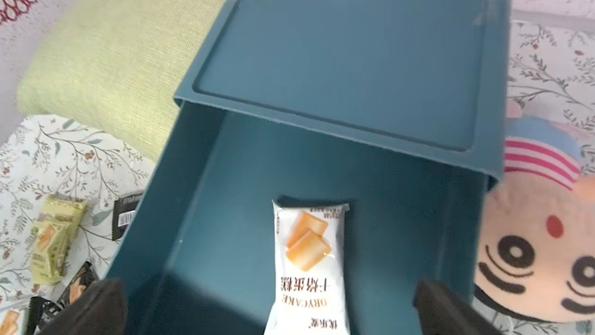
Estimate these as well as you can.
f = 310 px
- Does the left side of the frame lie nearer to the green cushion seen at (111,61) than the right side does?
= yes
- If the camera pans right, will the green cushion seen at (111,61) drift toward the middle of the frame?
= no
